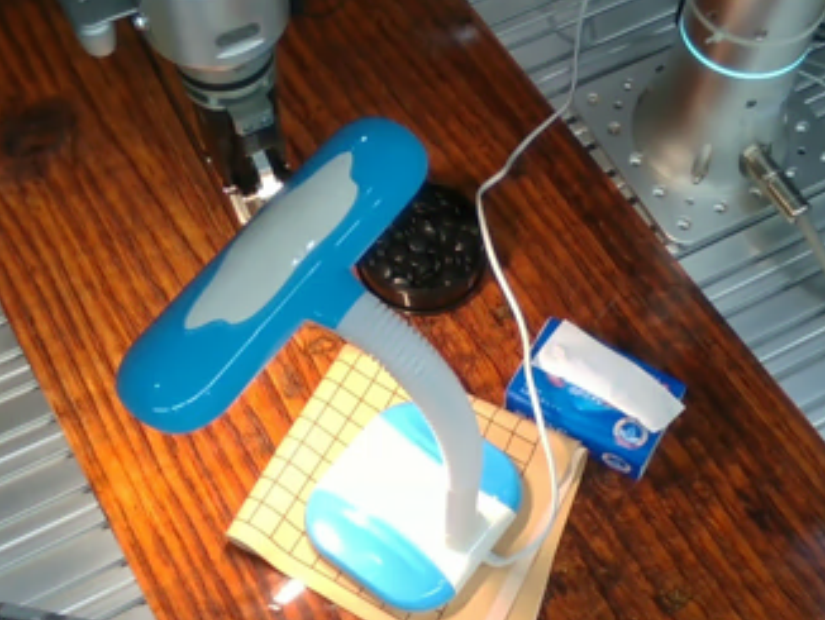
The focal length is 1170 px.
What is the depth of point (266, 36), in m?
0.737
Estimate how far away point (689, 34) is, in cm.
108.7
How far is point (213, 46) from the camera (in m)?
0.720
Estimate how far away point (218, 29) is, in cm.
70.8
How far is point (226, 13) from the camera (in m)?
0.699
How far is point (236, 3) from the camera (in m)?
0.697
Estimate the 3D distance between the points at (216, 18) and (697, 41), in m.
0.535
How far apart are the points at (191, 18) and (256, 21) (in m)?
0.042
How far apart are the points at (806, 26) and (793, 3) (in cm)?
4.0
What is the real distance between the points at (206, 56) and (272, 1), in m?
0.054
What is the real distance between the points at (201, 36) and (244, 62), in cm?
3.7
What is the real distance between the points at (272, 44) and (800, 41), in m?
0.527
